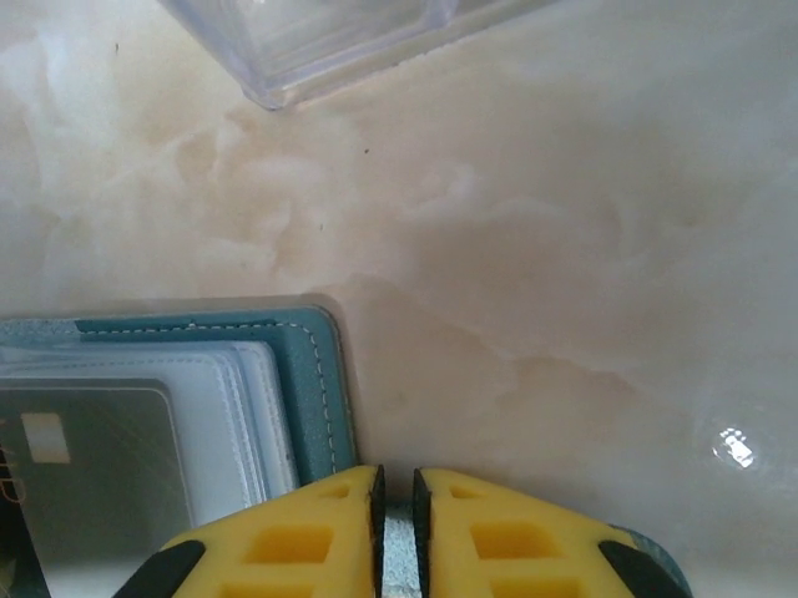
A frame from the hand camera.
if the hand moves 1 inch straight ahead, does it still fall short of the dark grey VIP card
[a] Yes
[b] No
b
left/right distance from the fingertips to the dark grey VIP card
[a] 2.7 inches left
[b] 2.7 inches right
a
